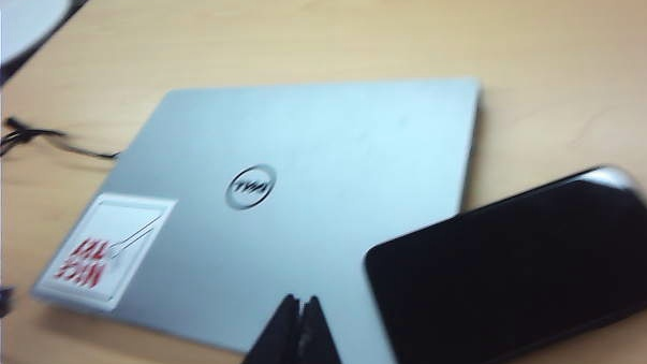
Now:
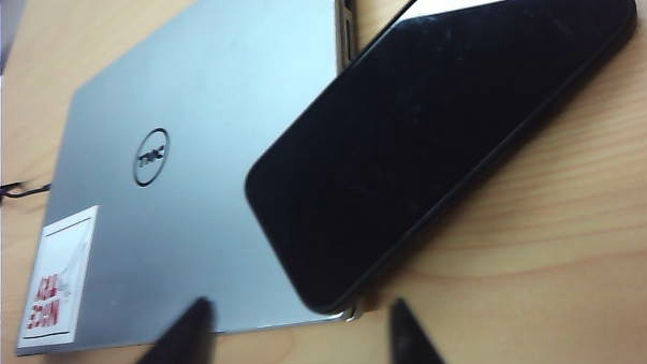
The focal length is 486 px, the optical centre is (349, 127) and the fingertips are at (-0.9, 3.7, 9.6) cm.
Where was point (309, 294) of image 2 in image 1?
out of view
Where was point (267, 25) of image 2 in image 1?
[398, 139]
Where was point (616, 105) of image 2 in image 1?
out of view
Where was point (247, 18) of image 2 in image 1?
[379, 124]
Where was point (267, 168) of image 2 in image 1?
[391, 252]
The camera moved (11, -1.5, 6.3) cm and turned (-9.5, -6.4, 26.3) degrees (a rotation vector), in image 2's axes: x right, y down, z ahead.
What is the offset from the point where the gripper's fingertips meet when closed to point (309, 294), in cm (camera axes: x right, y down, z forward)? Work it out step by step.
Match in image 1: out of view, so can't triangulate
Depth ≈ 18.7 cm
Right of the camera = (x - centre x) * depth / focal length = (309 - 349) * 18.7 / 486 = -1.5 cm
Down from the camera = (y - centre y) * depth / focal length = (294 - 127) * 18.7 / 486 = 6.4 cm
Offset = (right, down, depth) - fingertips = (-1.5, 6.4, 18.7) - (-0.9, 3.7, 9.6) = (-0.6, 2.7, 9.1) cm
If I closed now, would that point be between the fingertips? no
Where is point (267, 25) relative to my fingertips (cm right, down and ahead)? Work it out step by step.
Match in image 1: (398, 139)
Lens distortion: small
With the camera's turn undone = (398, 139) rotated by (9.5, 6.4, -26.3) degrees = (435, 24)
Shift in x = 435 - 267 = 168 px
Pixels from centre = 435 - 349 = 86 px
Depth = (focal length * move right - pixels from centre * move ahead) / shift = (486 * 11 - 86 * 6.3) / 168 = (5346 - 541.8) / 168 = 4804.2 / 168 = 28.6 cm
Right of the camera = (x - centre x) * depth / focal length = (267 - 349) * 28.6 / 486 = -4.8 cm
Down from the camera = (y - centre y) * depth / focal length = (25 - 127) * 28.6 / 486 = -6.0 cm
Offset = (right, down, depth) - fingertips = (-4.8, -6.0, 28.6) - (-0.9, 3.7, 9.6) = (-3.9, -9.7, 19.0) cm
If I closed now, would that point be between the fingertips? no
